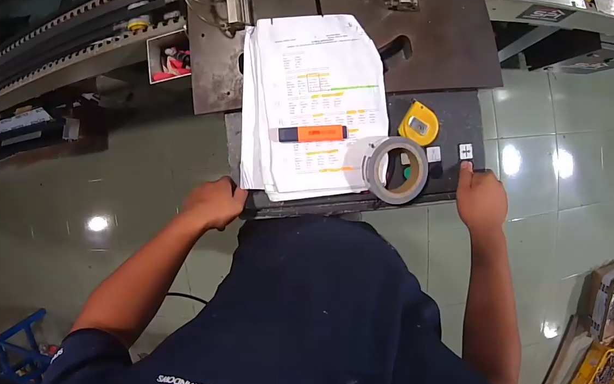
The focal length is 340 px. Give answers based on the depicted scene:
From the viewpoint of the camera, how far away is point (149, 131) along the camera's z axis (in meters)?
1.52

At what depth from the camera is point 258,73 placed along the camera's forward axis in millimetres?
551

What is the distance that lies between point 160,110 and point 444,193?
1367mm

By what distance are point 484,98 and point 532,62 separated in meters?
0.36

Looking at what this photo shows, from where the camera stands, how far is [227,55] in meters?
0.56

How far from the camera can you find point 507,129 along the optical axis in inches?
56.71

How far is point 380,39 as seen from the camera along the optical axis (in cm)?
54.3

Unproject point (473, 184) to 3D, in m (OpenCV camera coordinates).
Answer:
(0.280, -0.010, 0.511)

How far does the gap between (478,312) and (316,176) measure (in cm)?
34.7

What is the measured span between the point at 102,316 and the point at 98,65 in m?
0.62

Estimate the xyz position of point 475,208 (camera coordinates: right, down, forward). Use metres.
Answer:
(0.270, 0.028, 0.487)

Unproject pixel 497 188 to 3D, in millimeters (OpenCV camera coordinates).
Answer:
(322, -3, 497)

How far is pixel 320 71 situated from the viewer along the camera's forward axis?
1.785 feet

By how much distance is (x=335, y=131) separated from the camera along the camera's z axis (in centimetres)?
55.2

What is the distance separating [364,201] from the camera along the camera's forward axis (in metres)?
0.62

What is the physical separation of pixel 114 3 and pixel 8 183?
6.787ft

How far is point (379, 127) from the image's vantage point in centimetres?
56.1

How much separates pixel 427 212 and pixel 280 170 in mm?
1124
